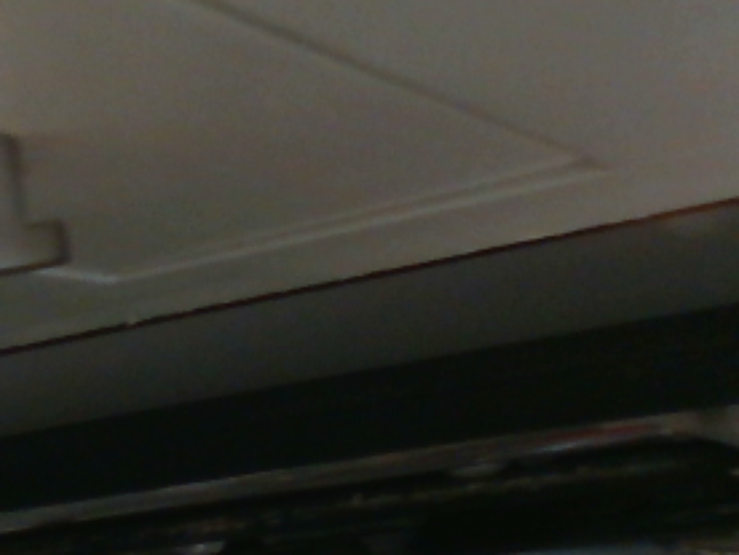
Input: distance point column 477, row 441 and point column 295, row 280
(A) 72 millimeters (B) 36 millimeters
Output: A
Input: distance point column 57, row 183 and point column 36, row 304
(A) 62 millimeters (B) 128 millimeters
Output: B
Input: distance point column 161, row 248 and point column 295, row 483
(A) 79 millimeters (B) 143 millimeters (C) 43 millimeters
Output: B
Input: How much farther than point column 279, row 210 is point column 295, row 483 from the camera?
(A) 78 millimeters (B) 146 millimeters
Output: B
Input: Out of point column 161, row 248 and point column 477, row 441, which is closer in?
(A) point column 477, row 441 (B) point column 161, row 248
Output: B
Input: Say the depth of point column 36, row 304.
(A) 806 millimeters (B) 570 millimeters (C) 1139 millimeters (D) 404 millimeters
Output: D
Input: Is point column 57, row 183 nearer to the camera than point column 295, row 280, or the other way round?
(A) point column 295, row 280 (B) point column 57, row 183
Output: B
